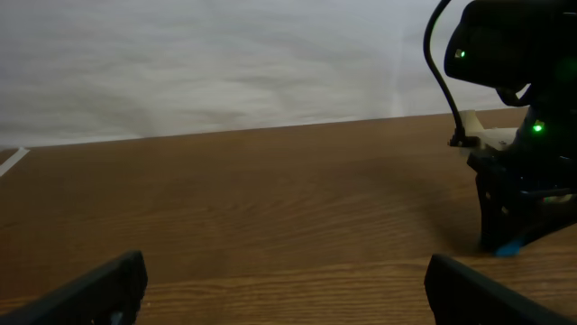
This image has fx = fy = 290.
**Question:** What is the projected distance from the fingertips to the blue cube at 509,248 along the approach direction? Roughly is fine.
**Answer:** About 0.17 m.

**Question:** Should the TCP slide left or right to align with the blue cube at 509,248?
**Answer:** Right.

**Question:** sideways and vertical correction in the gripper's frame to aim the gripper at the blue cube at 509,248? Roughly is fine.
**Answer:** Right: 0.22 m, down: 0.14 m.

